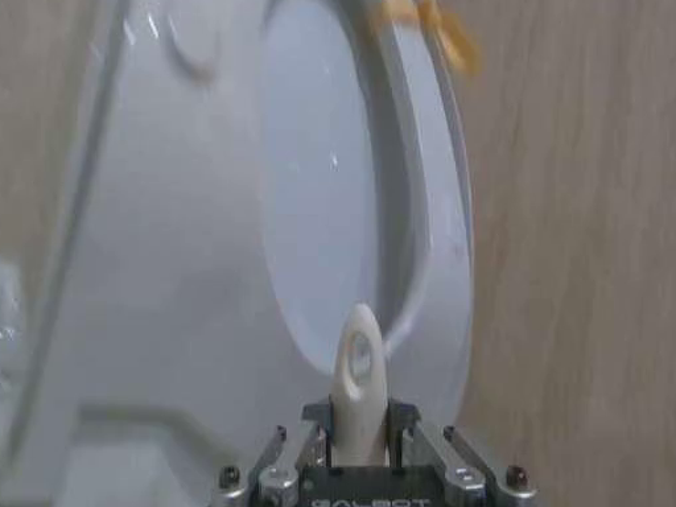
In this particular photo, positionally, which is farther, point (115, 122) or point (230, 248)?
point (230, 248)

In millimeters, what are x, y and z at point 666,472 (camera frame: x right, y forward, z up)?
(426, 538, -213)

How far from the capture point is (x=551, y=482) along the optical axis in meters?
0.620

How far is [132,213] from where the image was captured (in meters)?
0.212

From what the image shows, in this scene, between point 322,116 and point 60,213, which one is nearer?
point 60,213

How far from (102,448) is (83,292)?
0.075 meters

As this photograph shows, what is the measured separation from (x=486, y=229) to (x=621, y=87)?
0.262m

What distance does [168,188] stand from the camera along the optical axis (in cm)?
22.4

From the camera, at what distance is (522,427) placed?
26.14 inches

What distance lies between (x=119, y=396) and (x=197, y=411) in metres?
0.045

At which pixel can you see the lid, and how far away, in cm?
[222, 223], 24.5 cm

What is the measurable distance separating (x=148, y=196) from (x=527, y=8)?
82.2 cm

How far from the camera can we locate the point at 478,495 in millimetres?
118

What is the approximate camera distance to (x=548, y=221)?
0.708 meters

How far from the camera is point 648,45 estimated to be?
0.665 m

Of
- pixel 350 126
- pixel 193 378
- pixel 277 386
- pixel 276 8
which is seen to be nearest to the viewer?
pixel 193 378

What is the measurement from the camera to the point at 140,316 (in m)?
0.219

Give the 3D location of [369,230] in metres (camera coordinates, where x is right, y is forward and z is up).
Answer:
(0.031, 0.454, 0.018)
